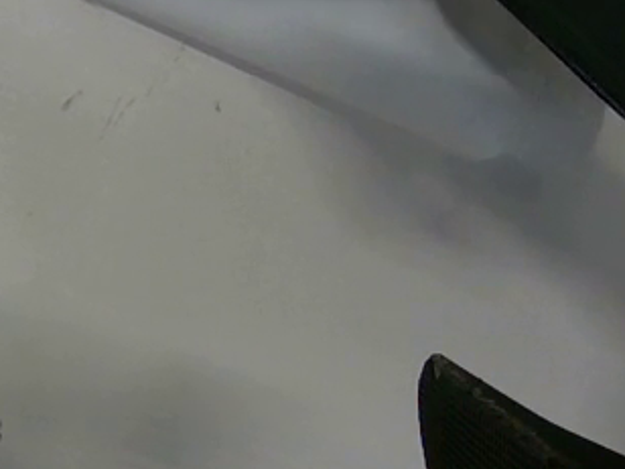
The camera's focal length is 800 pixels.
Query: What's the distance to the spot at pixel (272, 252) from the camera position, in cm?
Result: Roughly 27.3 cm.
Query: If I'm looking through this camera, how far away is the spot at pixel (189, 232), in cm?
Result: Roughly 25.8 cm.
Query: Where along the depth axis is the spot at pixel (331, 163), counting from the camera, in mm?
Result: Roughly 288 mm.
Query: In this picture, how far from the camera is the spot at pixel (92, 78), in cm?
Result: Roughly 24.5 cm.
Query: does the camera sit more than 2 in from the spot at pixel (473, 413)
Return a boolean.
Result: True
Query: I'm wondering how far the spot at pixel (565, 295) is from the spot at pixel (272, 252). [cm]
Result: Roughly 13.7 cm.
